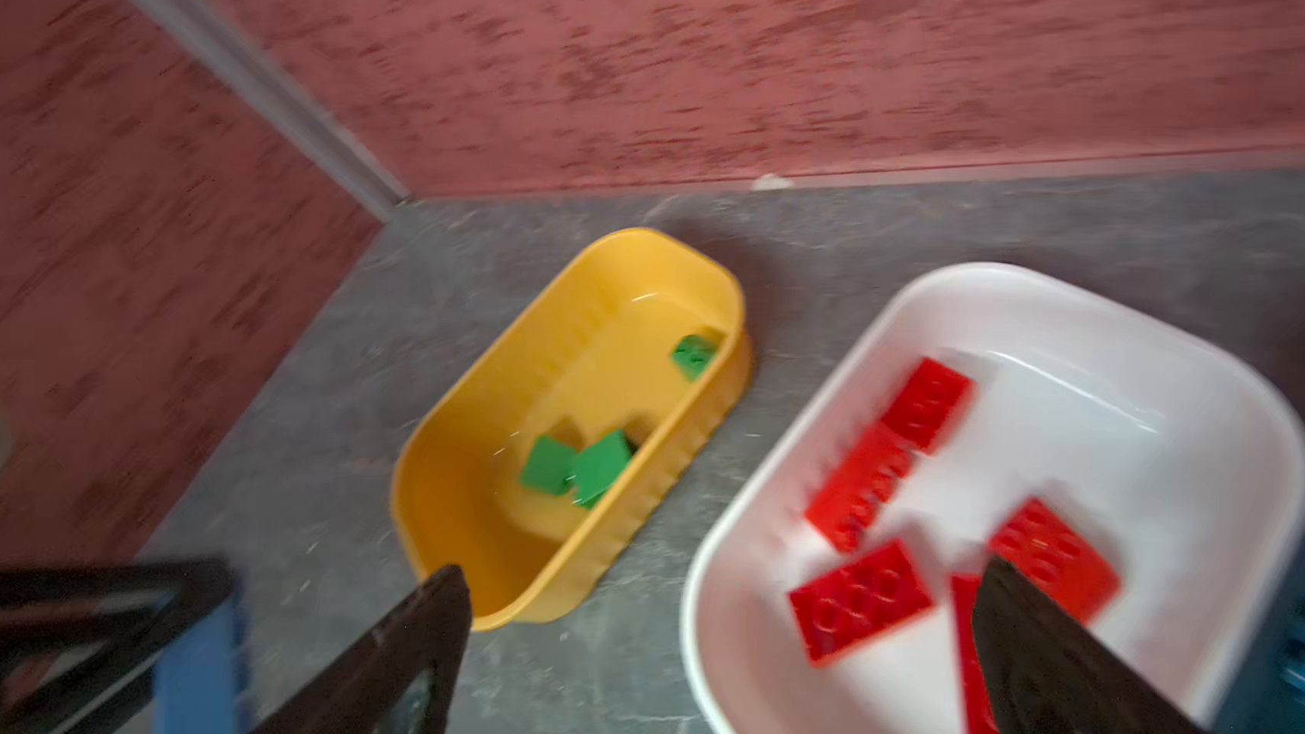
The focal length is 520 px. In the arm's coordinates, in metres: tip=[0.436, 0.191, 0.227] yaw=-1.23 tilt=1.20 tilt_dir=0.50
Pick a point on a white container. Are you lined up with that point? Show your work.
White container: pixel (1119, 419)
Where the gripper would land, going straight down: (871, 700)
Error right in the picture: about 0.147 m
Error up in the picture: about 0.103 m
Picture right, in the arm's axes = (cos(yaw), sin(yaw)) = (cos(-1.23), sin(-1.23)) = (0.334, -0.942)
Picture up, in the arm's axes = (-sin(yaw), cos(yaw)) = (0.942, 0.334)
Move = error right * picture right + error up * picture up = 0.147 * (0.334, -0.942) + 0.103 * (0.942, 0.334) = (0.146, -0.104) m
New position = tip + move = (0.436, 0.191) + (0.146, -0.104) = (0.582, 0.087) m
Length of the move = sqrt(0.146^2 + (-0.104)^2) = 0.179 m
Lined up (within 0.02 m)? 0.179 >= 0.02, so no
